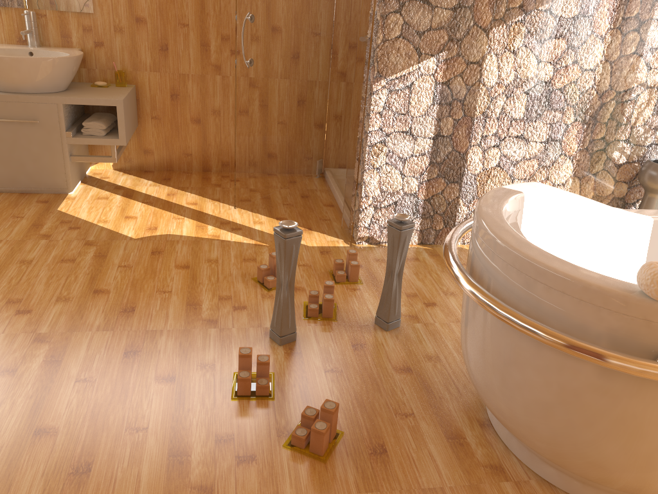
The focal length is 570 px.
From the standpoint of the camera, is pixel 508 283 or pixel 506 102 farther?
pixel 506 102

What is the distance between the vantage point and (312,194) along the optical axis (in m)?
3.72

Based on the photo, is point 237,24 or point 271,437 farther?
point 237,24

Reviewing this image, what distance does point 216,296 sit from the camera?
8.01 ft

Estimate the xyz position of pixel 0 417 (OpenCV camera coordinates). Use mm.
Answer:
(-982, 510, 1703)

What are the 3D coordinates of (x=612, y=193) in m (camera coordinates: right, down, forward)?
(1.56, -0.29, 3.13)

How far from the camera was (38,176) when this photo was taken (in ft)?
10.9

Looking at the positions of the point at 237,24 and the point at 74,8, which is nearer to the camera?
the point at 237,24

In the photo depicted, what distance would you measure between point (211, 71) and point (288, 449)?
2758 millimetres

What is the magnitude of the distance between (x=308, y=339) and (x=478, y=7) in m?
1.68

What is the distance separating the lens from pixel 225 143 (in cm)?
393

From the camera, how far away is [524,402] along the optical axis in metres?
1.48

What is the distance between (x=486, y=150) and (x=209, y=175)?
192 cm

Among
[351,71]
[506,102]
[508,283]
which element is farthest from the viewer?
[351,71]

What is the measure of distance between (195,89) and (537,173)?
2.21 m

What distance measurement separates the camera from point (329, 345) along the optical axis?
2.18 metres

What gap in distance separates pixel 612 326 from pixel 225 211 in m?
2.45

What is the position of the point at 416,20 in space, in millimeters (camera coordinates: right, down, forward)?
(397, -1025, 2579)

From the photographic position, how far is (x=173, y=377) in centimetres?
193

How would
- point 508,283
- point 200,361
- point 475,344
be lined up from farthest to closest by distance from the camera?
point 200,361 > point 475,344 > point 508,283

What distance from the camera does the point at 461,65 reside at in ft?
8.85

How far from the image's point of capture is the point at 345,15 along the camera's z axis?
12.1 feet

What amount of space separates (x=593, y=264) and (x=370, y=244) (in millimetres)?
1234
